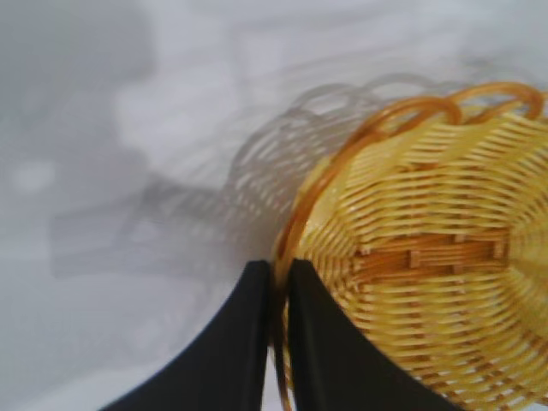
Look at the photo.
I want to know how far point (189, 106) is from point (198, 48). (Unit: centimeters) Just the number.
2.0
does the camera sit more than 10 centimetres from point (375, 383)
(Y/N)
N
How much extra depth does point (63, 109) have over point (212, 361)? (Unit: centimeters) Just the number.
7.0
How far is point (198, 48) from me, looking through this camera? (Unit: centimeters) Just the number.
15.5
